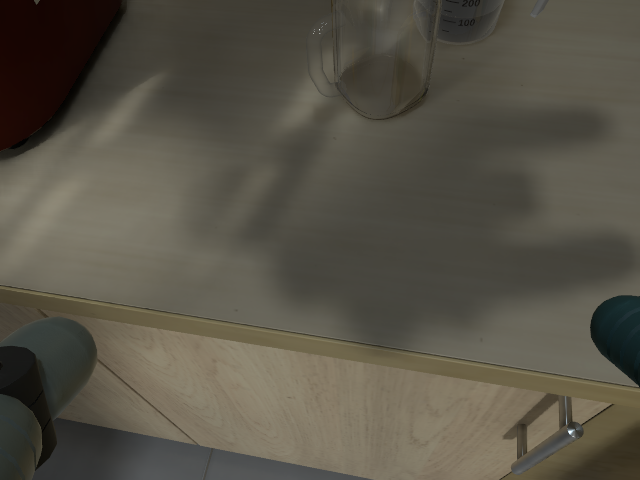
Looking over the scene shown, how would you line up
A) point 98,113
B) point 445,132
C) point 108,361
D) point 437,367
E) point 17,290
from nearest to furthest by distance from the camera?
point 437,367
point 17,290
point 445,132
point 98,113
point 108,361

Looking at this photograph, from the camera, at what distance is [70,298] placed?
39.5 centimetres

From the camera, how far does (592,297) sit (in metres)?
0.374

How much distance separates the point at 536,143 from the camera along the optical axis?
1.468ft

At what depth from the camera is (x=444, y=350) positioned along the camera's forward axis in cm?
36.0

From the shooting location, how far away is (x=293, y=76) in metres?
0.504

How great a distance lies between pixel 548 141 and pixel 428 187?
111mm

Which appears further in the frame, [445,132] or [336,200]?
[445,132]

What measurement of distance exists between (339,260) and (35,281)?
0.738ft

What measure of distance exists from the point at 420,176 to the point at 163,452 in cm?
96.7

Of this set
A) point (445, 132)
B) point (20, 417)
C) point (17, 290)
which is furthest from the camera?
point (445, 132)

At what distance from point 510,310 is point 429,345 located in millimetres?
62

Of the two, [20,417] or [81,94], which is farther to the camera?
[81,94]

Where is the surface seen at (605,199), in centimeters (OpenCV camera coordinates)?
(21.7, -3.1, 41.5)

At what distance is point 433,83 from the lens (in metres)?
0.490

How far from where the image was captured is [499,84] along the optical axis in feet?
1.590

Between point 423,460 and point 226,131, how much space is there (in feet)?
1.831

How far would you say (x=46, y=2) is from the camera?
1.473 feet

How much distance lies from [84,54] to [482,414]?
0.510 meters

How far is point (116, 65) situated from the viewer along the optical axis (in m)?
0.525

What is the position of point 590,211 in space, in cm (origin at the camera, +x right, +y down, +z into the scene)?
(20.3, -2.1, 41.0)

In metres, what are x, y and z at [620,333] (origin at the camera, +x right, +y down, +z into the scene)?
(0.100, 0.031, 0.181)

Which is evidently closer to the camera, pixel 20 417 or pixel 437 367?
pixel 20 417
